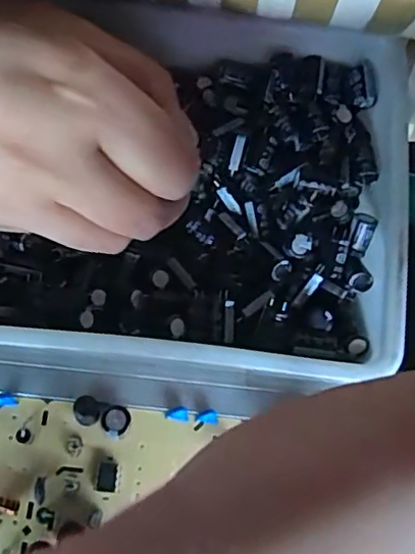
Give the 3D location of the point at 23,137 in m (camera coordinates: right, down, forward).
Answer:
(-0.056, -0.042, 0.175)

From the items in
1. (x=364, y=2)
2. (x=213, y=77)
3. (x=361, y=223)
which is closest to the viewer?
(x=364, y=2)

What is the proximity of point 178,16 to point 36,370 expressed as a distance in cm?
15.2

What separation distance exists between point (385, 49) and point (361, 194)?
0.061 metres

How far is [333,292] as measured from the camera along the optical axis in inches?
9.81

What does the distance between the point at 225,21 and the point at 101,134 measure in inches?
3.60

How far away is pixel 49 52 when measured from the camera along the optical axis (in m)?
0.176

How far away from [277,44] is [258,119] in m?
0.033

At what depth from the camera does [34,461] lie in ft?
0.689

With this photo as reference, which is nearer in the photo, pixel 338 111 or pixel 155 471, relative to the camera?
pixel 155 471

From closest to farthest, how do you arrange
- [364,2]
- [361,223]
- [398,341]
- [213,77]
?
[364,2] → [398,341] → [361,223] → [213,77]

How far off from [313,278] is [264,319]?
0.027 m

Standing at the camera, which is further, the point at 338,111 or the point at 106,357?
the point at 338,111

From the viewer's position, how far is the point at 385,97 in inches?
9.98

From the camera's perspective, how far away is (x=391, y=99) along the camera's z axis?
249 mm

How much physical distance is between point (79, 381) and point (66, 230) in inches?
2.22

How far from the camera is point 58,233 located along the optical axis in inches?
8.18

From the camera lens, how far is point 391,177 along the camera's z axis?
247mm

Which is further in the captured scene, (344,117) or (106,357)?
(344,117)

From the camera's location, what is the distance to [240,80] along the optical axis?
27.0 cm

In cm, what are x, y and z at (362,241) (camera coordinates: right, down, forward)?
(6.5, -1.5, 25.5)

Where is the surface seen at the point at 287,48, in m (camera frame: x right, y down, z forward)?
(0.035, -0.100, 0.257)

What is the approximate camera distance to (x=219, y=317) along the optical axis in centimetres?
23.8
